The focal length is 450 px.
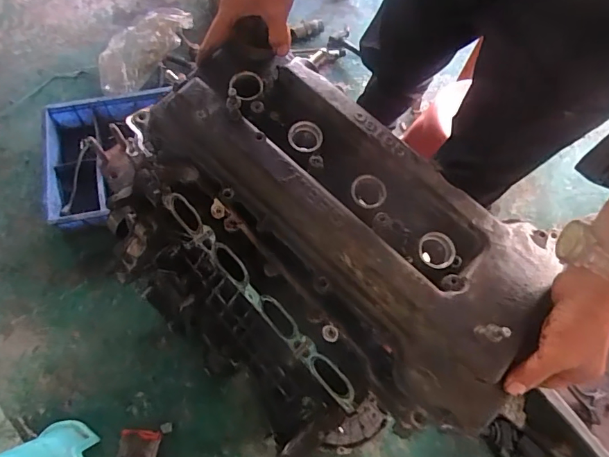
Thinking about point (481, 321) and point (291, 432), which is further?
point (291, 432)

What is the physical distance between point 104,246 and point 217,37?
2.294 feet

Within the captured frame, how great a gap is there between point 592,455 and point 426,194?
0.76 meters

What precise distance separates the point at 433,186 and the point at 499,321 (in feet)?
0.46

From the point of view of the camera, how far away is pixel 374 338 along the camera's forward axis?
0.49m

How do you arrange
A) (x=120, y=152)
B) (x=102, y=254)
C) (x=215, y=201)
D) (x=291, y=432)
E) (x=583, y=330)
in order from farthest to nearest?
1. (x=102, y=254)
2. (x=291, y=432)
3. (x=120, y=152)
4. (x=215, y=201)
5. (x=583, y=330)

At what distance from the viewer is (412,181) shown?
467 mm

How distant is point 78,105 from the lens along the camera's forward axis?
1.09 meters

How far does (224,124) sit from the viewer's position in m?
0.44

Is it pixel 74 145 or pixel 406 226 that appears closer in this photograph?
pixel 406 226

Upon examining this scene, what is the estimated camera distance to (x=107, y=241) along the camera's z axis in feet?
3.36

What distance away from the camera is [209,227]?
0.55 m

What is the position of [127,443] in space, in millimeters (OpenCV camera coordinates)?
(-346, 417, 899)

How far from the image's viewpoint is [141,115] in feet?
1.66

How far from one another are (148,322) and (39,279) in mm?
263

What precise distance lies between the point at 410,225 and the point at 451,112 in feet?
2.15

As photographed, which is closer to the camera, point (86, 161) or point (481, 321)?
point (481, 321)

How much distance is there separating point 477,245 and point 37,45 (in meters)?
1.33

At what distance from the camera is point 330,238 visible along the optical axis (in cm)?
43.4

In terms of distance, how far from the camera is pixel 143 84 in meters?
1.17

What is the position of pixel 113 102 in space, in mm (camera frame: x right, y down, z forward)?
(-485, -321, 1105)

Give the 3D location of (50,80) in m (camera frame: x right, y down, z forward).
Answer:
(-0.701, -0.410, 1.190)

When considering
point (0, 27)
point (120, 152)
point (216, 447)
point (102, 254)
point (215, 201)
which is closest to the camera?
point (215, 201)
